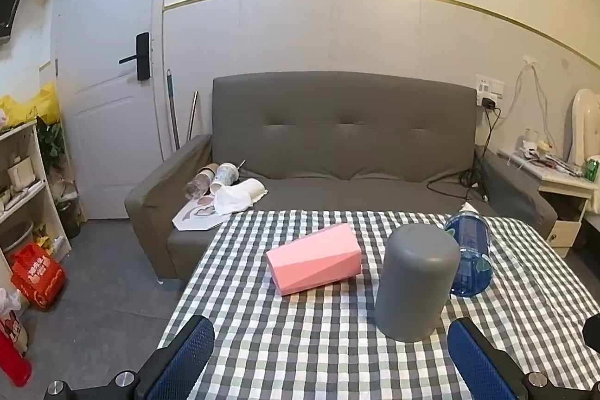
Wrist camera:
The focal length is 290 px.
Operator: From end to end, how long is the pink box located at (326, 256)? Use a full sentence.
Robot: At full length, the pink box located at (326, 256) measures close to 98 millimetres.
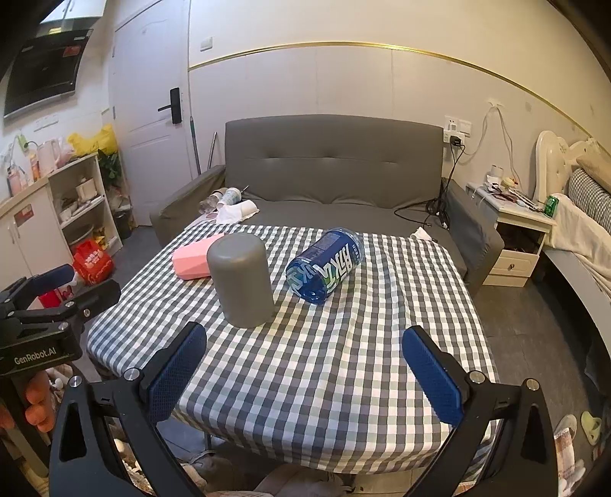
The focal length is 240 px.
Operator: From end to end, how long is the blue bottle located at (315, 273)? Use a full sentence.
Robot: At full length, the blue bottle located at (315, 273) measures close to 119 millimetres.
